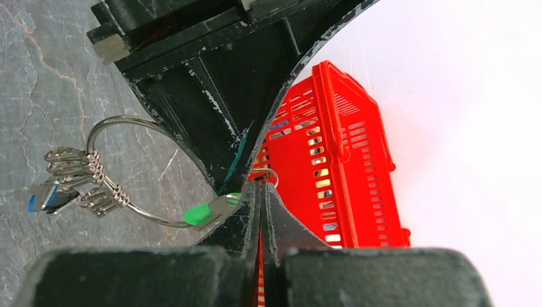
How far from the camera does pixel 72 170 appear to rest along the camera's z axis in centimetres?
20.1

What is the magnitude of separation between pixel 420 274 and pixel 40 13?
1.590 feet

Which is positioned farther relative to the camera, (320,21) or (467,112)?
(467,112)

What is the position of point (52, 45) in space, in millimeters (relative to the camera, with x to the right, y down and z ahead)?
(-265, -131, 376)

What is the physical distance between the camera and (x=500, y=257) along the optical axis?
0.606 meters

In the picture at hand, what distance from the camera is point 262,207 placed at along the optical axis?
110mm

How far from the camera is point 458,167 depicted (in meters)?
0.651

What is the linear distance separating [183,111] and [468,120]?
67.6 cm

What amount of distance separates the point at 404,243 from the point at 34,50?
70.3 centimetres

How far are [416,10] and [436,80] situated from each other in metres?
0.167

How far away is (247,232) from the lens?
8.8cm

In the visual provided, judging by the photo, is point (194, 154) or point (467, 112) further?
point (467, 112)

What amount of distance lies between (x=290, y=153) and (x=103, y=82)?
0.943 feet

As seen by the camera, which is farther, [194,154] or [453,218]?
[453,218]

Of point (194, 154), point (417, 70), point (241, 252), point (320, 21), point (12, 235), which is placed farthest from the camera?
point (417, 70)

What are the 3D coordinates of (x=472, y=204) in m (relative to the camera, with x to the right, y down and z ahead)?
(0.400, 0.102, 0.634)

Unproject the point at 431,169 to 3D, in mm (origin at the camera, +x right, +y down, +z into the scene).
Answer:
(338, 33, 674)

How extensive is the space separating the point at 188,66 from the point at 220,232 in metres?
0.067

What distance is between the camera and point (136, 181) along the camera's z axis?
0.433 m

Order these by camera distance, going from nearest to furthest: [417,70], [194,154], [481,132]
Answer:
1. [194,154]
2. [481,132]
3. [417,70]

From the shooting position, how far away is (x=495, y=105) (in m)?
0.628

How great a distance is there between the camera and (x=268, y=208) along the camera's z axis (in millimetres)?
108

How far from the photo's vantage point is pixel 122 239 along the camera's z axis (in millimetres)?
397
